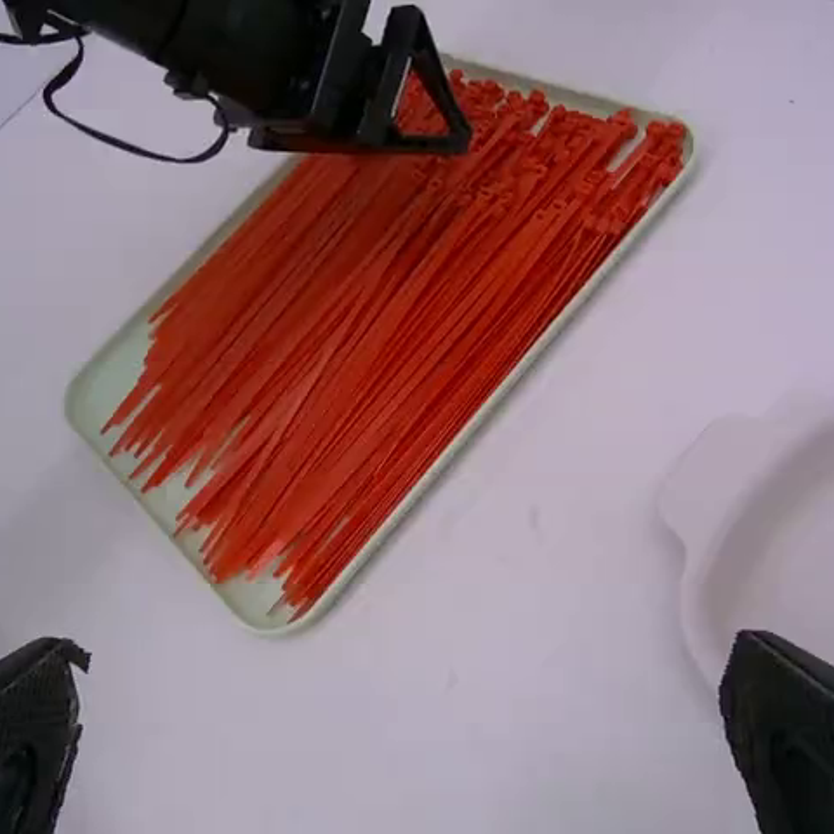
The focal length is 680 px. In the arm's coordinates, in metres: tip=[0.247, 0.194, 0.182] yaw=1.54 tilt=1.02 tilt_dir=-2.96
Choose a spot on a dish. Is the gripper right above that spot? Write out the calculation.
Dish: pixel (815, 523)
Where the gripper would land: (582, 768)
Error right in the picture ~ 0.109 m
Error up in the picture ~ 0.088 m
Picture right, in the arm's axes = (cos(yaw), sin(yaw)) = (cos(1.54), sin(1.54)) = (0.031, 1.000)
Picture up, in the arm's axes = (-sin(yaw), cos(yaw)) = (-1.000, 0.031)
Move = error right * picture right + error up * picture up = 0.109 * (0.031, 1.000) + 0.088 * (-1.000, 0.031) = (-0.085, 0.112) m
Goal = tip + move = (0.247, 0.194) + (-0.085, 0.112) = (0.162, 0.306) m
Length of the move = sqrt((-0.085)**2 + 0.112**2) = 0.141 m
Lined up (within 0.02 m)? 0.141 >= 0.02, so no
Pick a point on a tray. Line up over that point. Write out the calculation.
Tray: pixel (105, 372)
Where the gripper would land: (582, 768)
Error right in the picture ~ -0.285 m
Error up in the picture ~ 0.249 m
Picture right, in the arm's axes = (cos(yaw), sin(yaw)) = (cos(1.54), sin(1.54)) = (0.031, 1.000)
Picture up, in the arm's axes = (-sin(yaw), cos(yaw)) = (-1.000, 0.031)
Move = error right * picture right + error up * picture up = -0.285 * (0.031, 1.000) + 0.249 * (-1.000, 0.031) = (-0.258, -0.277) m
Goal = tip + move = (0.247, 0.194) + (-0.258, -0.277) = (-0.011, -0.083) m
Length of the move = sqrt((-0.258)**2 + (-0.277)**2) = 0.379 m
Lined up before moving (within 0.02 m)? 0.379 >= 0.02, so no
